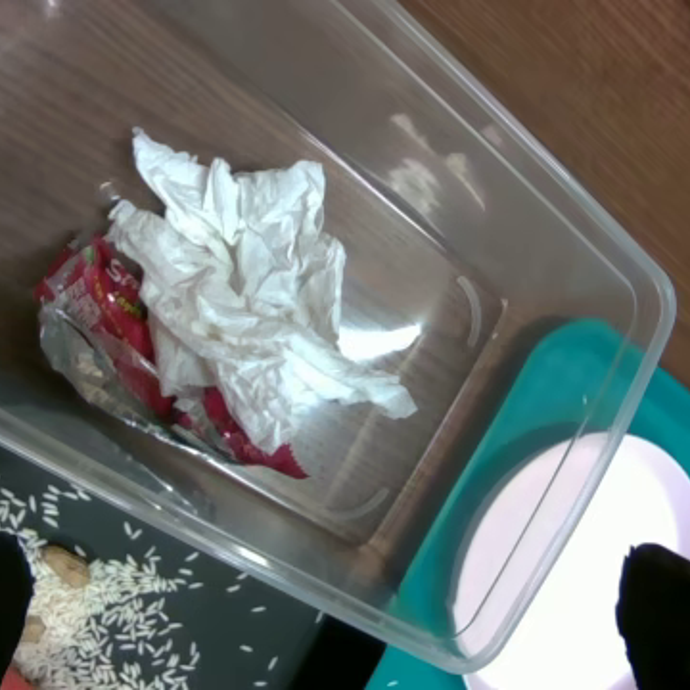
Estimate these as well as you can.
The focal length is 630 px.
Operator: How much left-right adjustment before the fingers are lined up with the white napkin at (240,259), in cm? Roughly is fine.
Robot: 4 cm to the left.
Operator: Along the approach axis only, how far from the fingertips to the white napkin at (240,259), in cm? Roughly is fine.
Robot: Approximately 19 cm.
